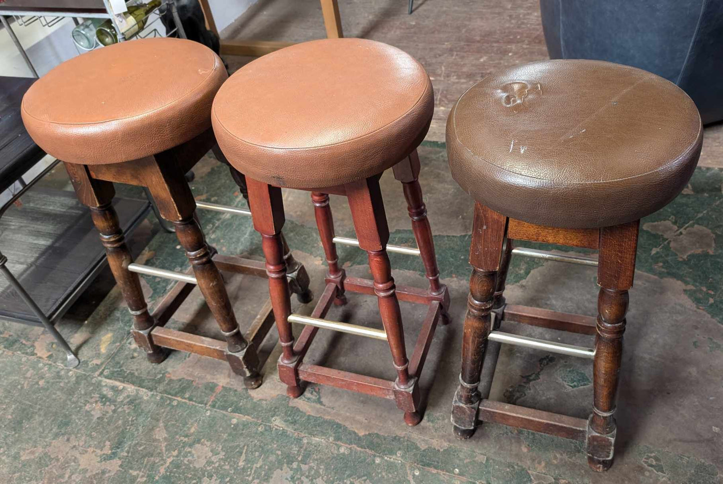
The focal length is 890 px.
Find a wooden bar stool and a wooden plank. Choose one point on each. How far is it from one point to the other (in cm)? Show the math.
Wooden bar stool: pixel (565, 199), depth ≈ 140.9 cm
Wooden plank: pixel (534, 419), depth ≈ 183.3 cm
Offset across the image ≈ 43.3 cm
Depth offset = 183.3 - 140.9 = 42.4 cm
Straight-line distance = √(offset across the image² + depth offset²) = √(43.3² + 42.4²) = 60.6 cm
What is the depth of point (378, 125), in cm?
151.8
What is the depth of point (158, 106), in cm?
164.8
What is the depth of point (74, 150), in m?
1.655
